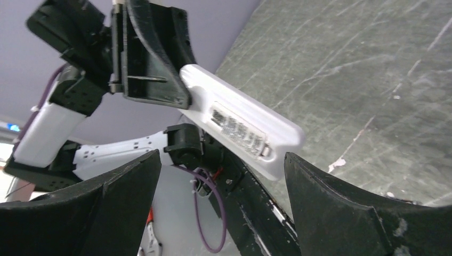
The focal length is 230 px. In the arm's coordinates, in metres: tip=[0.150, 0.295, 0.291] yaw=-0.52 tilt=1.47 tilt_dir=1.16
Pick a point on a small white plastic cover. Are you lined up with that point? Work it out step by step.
Small white plastic cover: pixel (253, 130)
Where the gripper would land, going straight down: (266, 173)
Gap right in the picture: about 0.006 m (as if seen from straight overhead; perspective puts the point's pixel left of the landing spot)
Gap up in the picture: about 0.025 m
Picture right, in the arm's axes = (cos(yaw), sin(yaw)) = (cos(-0.52), sin(-0.52)) = (0.868, -0.497)
Picture up, in the arm's axes = (-sin(yaw), cos(yaw)) = (0.497, 0.868)
Move = gap right * picture right + gap up * picture up = 0.006 * (0.868, -0.497) + 0.025 * (0.497, 0.868) = (0.018, 0.019) m
Goal = tip + move = (0.150, 0.295) + (0.018, 0.019) = (0.168, 0.314) m
Distance to move = sqrt(0.018^2 + 0.019^2) = 0.026 m
Lined up (within 0.02 m)? 0.026 >= 0.02, so no
